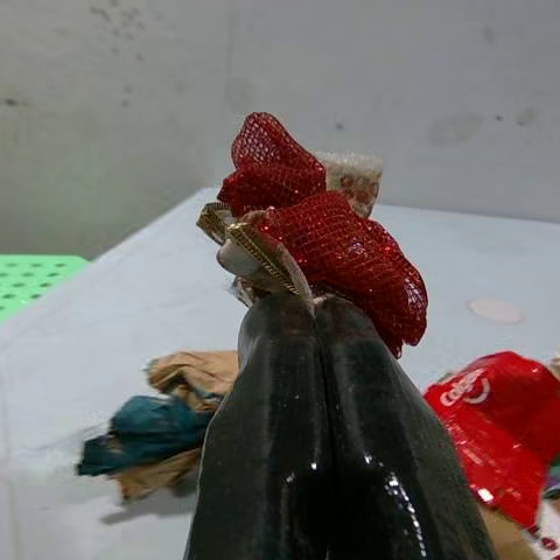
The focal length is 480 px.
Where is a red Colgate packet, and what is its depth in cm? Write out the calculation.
Pixel: (508, 413)
Edges: (426, 392), (555, 457)
Apparent span = sqrt((555 - 426)**2 + (457 - 392)**2) = 144 px
True span ~ 7.2 cm
Distance from the camera = focal length * true span / apparent span = 480 * 7.2 / 144 = 24.0 cm
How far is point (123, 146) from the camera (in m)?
0.833
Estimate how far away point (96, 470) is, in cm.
18.8
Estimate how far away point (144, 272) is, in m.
0.440
